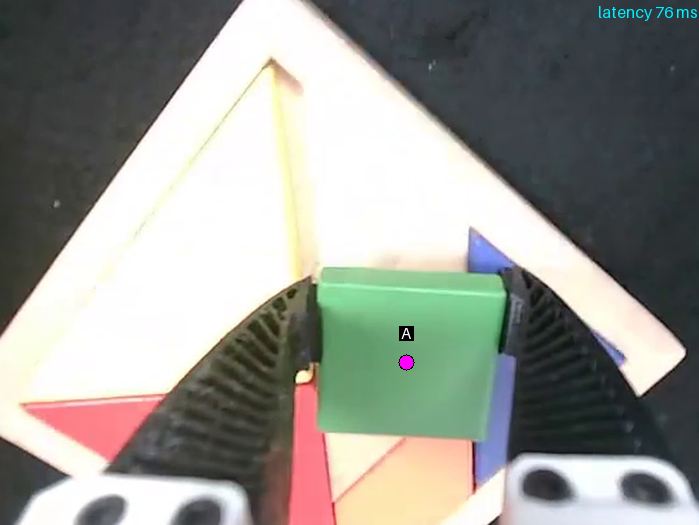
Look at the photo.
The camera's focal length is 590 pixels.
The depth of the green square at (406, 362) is 0.13 m.
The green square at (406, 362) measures 0.04 m across.
